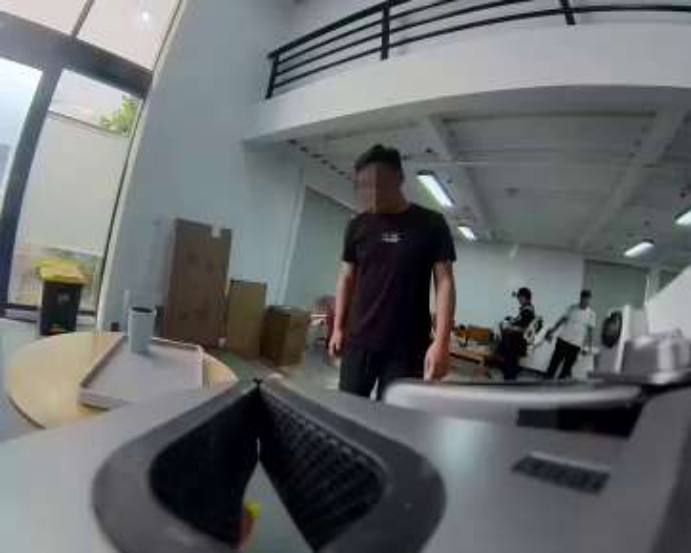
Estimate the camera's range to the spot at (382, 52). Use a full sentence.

From the viewpoint of this photo, the spot at (382, 52) is 7 feet away.

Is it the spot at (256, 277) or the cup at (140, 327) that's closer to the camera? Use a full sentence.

Weighing the spot at (256, 277) against the cup at (140, 327) for camera distance, the nearer is the cup at (140, 327).

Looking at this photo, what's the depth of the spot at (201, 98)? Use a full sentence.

In this image, the depth of the spot at (201, 98) is roughly 8 feet.

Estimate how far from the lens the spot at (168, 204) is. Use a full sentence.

Judging by eye, the spot at (168, 204) is 8 feet from the camera.

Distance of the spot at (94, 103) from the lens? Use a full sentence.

Seen from the camera, the spot at (94, 103) lies at a depth of 5 feet.

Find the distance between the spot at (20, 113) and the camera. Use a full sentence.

The camera is separated from the spot at (20, 113) by 4 feet.

